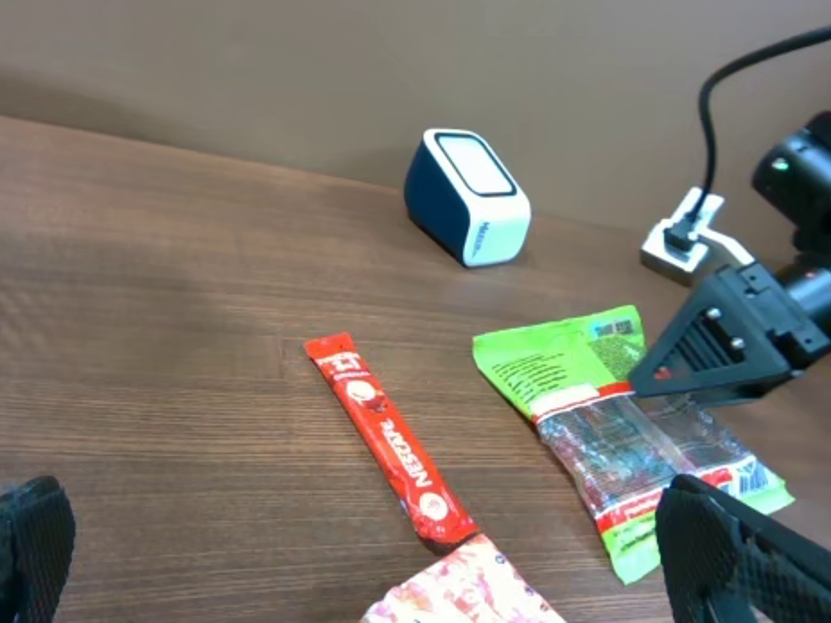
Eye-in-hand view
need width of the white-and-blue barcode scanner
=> Around 13.4 cm across.
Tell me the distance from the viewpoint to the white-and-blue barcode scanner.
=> Maybe 51.8 cm.
